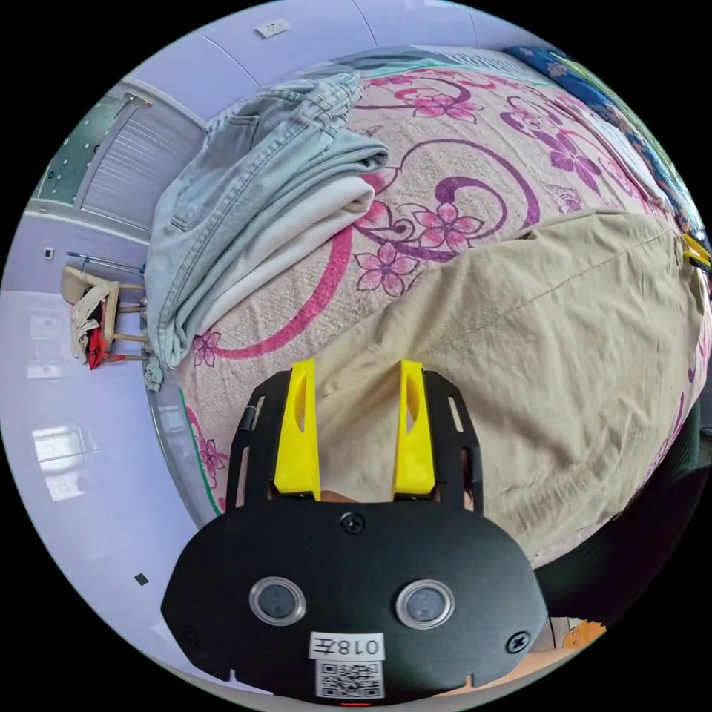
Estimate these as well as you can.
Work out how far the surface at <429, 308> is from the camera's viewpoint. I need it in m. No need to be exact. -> 0.29 metres
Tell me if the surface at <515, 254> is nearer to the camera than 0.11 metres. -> No
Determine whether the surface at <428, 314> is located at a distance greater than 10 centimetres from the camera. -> Yes
